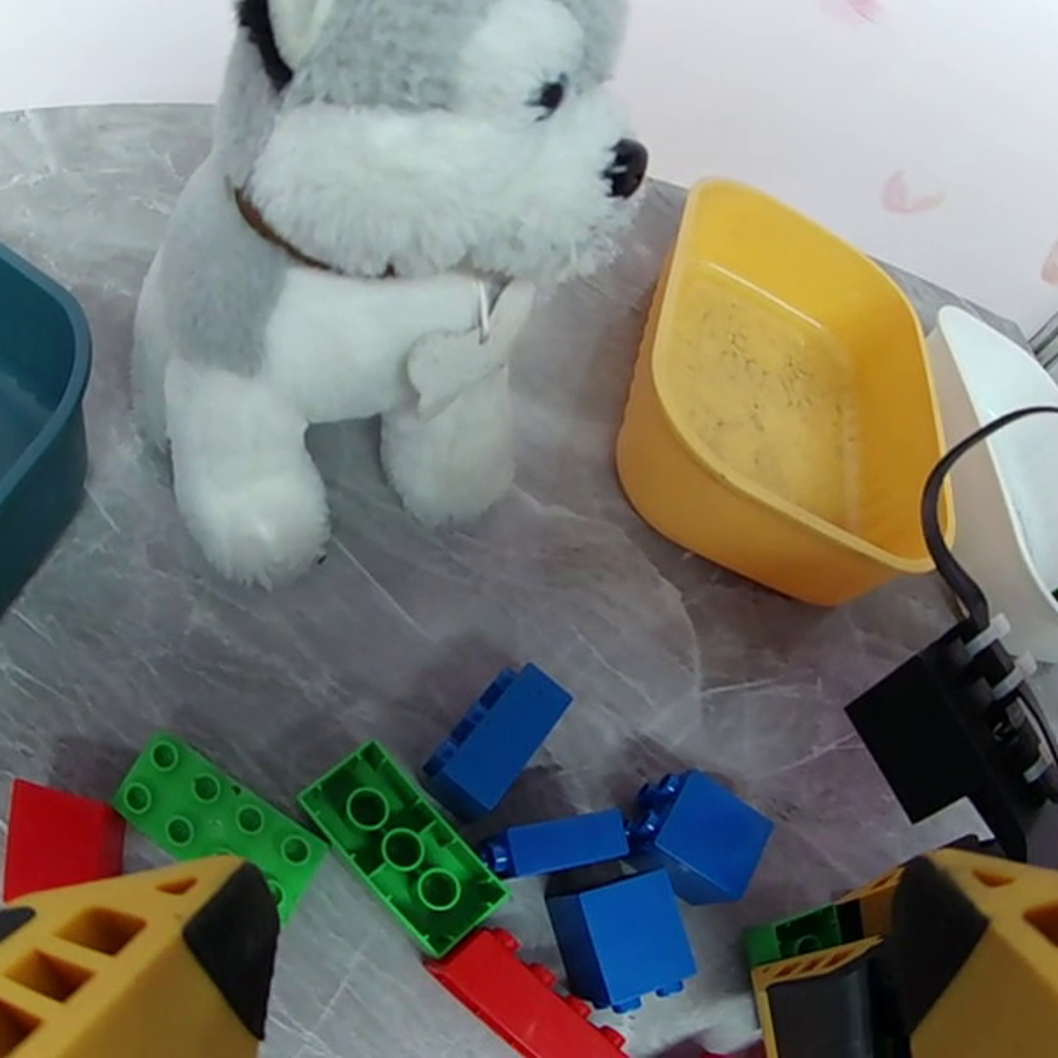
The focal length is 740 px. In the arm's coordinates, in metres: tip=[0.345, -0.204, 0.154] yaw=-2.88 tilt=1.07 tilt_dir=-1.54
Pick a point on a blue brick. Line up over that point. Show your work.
Blue brick: pixel (470, 773)
Spot straight below the gripper: (425, 920)
Gap right in the picture ≈ 0.009 m
Gap up in the picture ≈ 0.046 m
Picture right, in the arm's axes = (cos(yaw), sin(yaw)) = (cos(-2.88), sin(-2.88)) = (-0.966, -0.259)
Picture up, in the arm's axes = (-sin(yaw), cos(yaw)) = (0.259, -0.966)
Move = gap right × picture right + gap up × picture up = 0.009 × (-0.966, -0.259) + 0.046 × (0.259, -0.966) = (0.003, -0.047) m
New position = tip + move = (0.345, -0.204) + (0.003, -0.047) = (0.348, -0.251) m
Length of the move = √(0.003² + (-0.047)²) = 0.047 m
Already lined up (within 0.02 m)? 0.047 ≥ 0.02, so no
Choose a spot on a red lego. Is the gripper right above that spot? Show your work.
Red lego: pixel (514, 997)
Spot straight below the gripper: (425, 920)
Gap right in the picture ≈ 0.024 m
Gap up in the picture ≈ -0.022 m
Picture right, in the arm's axes = (cos(yaw), sin(yaw)) = (cos(-2.88), sin(-2.88)) = (-0.966, -0.259)
Picture up, in the arm's axes = (-sin(yaw), cos(yaw)) = (0.259, -0.966)
Move = gap right × picture right + gap up × picture up = 0.024 × (-0.966, -0.259) + (-0.022) × (0.259, -0.966) = (-0.029, 0.015) m
New position = tip + move = (0.345, -0.204) + (-0.029, 0.015) = (0.316, -0.189) m
Length of the move = √((-0.029)² + 0.015²) = 0.033 m
Lined up (within 0.02 m)? 0.033 ≥ 0.02, so no
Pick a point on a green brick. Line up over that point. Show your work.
Green brick: pixel (364, 806)
Spot straight below the gripper: (425, 920)
Gap right in the picture ≈ -0.020 m
Gap up in the picture ≈ 0.034 m
Picture right, in the arm's axes = (cos(yaw), sin(yaw)) = (cos(-2.88), sin(-2.88)) = (-0.966, -0.259)
Picture up, in the arm's axes = (-sin(yaw), cos(yaw)) = (0.259, -0.966)
Move = gap right × picture right + gap up × picture up = -0.020 × (-0.966, -0.259) + 0.034 × (0.259, -0.966) = (0.028, -0.028) m
New position = tip + move = (0.345, -0.204) + (0.028, -0.028) = (0.373, -0.232) m
Length of the move = √(0.028² + (-0.028)²) = 0.040 m
Already lined up (within 0.02 m)? 0.040 ≥ 0.02, so no
